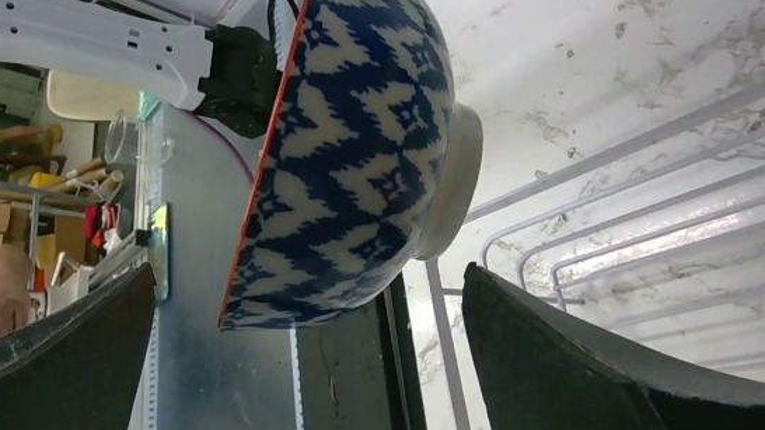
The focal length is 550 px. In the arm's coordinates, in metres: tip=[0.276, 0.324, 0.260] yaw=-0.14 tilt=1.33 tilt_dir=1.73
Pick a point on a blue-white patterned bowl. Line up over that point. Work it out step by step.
Blue-white patterned bowl: pixel (367, 170)
Going straight down, the gripper lands at: (655, 334)
Gap right in the image ≈ 0.042 m, after correcting for the viewing angle (in raw pixels, the point is left of the landing spot)
Gap up in the image ≈ 0.014 m
Image right, in the arm's axes = (cos(yaw), sin(yaw)) = (cos(-0.14), sin(-0.14)) = (0.990, -0.140)
Image up, in the arm's axes = (-sin(yaw), cos(yaw)) = (0.140, 0.990)
Move = gap right × image right + gap up × image up = 0.042 × (0.990, -0.140) + 0.014 × (0.140, 0.990) = (0.044, 0.008) m
Goal = tip + move = (0.276, 0.324) + (0.044, 0.008) = (0.320, 0.332) m
Length of the move = √(0.044² + 0.008²) = 0.045 m
Lined up already (within 0.02 m)? 0.045 ≥ 0.02, so no
